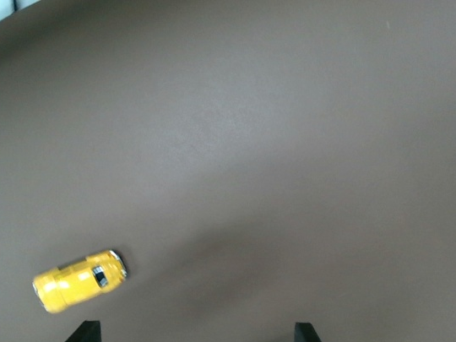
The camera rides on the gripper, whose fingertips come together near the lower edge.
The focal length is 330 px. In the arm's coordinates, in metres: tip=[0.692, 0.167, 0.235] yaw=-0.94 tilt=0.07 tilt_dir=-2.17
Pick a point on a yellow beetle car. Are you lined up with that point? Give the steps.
Yellow beetle car: at (67, 285)
Where the gripper would land: (206, 226)
Gap right in the image ≈ -0.163 m
Gap up in the image ≈ -0.058 m
Image right, in the arm's axes = (cos(yaw), sin(yaw)) = (cos(-0.94), sin(-0.94)) = (0.590, -0.808)
Image up, in the arm's axes = (-sin(yaw), cos(yaw)) = (0.808, 0.590)
Move = gap right · image right + gap up · image up = -0.163 · (0.590, -0.808) + (-0.058) · (0.808, 0.590) = (-0.143, 0.097) m
Target = tip + move = (0.692, 0.167) + (-0.143, 0.097) = (0.549, 0.264) m
Distance to move = √((-0.143)² + 0.097²) = 0.173 m
Lined up (within 0.02 m)? 0.173 ≥ 0.02, so no
